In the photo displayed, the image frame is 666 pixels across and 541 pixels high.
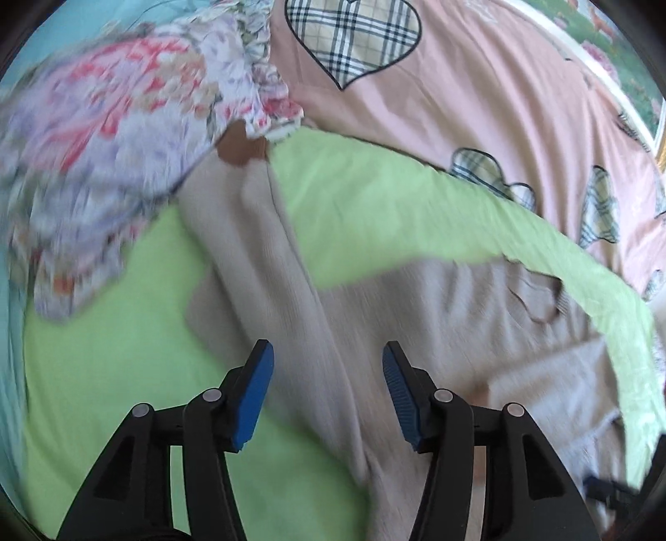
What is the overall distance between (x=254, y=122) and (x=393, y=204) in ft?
0.790

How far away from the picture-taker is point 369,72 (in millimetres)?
290

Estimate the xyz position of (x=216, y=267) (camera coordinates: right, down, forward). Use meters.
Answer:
(-0.081, -0.009, 0.176)

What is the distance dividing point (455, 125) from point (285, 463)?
460mm

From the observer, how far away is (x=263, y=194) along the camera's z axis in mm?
262

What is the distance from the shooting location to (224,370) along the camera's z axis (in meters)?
0.165

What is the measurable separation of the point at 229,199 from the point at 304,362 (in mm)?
193

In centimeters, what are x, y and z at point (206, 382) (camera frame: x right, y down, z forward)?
(-8.6, 7.2, 15.6)

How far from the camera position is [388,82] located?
0.292 m

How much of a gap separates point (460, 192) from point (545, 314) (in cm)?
23.2

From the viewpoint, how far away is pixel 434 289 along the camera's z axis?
208 mm

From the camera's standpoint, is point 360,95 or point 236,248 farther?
point 360,95

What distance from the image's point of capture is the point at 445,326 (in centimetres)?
20.8

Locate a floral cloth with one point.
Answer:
(116, 137)

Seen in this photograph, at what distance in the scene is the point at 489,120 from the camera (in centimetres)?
28.7

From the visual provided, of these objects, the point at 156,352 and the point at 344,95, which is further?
the point at 344,95

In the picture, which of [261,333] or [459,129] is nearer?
[261,333]

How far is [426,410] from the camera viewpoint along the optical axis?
70mm
